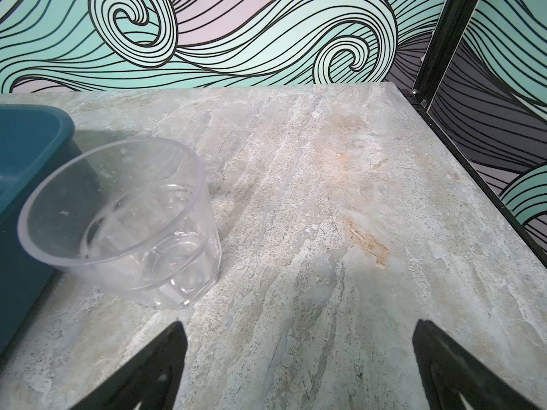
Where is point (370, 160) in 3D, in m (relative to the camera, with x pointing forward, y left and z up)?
(0.270, -0.120, 0.052)

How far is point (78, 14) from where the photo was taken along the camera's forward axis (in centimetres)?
35.5

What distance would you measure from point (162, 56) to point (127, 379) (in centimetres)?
43.8

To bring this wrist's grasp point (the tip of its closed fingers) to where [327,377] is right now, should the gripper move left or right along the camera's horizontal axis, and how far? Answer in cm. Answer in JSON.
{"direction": "right", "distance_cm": 2.5}

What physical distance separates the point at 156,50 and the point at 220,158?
0.235 metres

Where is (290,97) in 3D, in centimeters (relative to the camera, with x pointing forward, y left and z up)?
(37.2, -3.0, 16.3)

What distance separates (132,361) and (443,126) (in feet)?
1.620

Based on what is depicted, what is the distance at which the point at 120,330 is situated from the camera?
0.173 meters

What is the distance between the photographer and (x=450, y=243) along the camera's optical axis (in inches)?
7.73

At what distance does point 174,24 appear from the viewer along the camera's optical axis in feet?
1.180

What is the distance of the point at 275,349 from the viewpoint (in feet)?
0.521

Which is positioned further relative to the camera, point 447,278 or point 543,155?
point 543,155

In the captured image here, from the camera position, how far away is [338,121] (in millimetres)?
324

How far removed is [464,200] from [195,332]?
10.93 inches

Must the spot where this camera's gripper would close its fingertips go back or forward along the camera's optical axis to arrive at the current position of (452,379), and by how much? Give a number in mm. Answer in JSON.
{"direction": "back", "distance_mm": 35}

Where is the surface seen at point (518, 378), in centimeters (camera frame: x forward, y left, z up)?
(13.4, -16.1, -10.7)

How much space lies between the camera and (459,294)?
169 millimetres

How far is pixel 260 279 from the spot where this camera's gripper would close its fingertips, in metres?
0.097

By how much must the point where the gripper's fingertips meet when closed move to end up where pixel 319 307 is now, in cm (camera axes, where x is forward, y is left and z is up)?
(7.8, -2.5, -2.3)

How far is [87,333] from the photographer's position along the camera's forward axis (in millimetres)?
174

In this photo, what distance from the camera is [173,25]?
361 mm

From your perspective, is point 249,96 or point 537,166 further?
point 249,96

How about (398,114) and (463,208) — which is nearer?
(463,208)

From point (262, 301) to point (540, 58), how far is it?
38.8cm

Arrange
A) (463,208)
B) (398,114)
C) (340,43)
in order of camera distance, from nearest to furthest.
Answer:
1. (463,208)
2. (398,114)
3. (340,43)

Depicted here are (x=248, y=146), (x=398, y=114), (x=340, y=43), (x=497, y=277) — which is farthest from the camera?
(x=340, y=43)

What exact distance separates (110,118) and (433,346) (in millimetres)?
425
